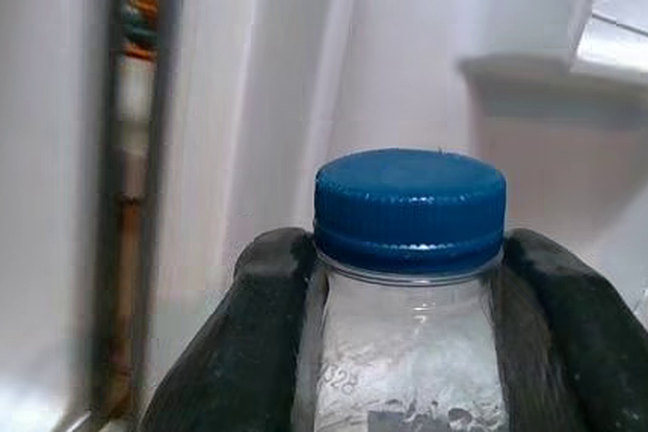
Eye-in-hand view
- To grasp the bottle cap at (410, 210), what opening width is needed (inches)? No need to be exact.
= 1
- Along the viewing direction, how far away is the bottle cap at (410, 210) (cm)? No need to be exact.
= 8
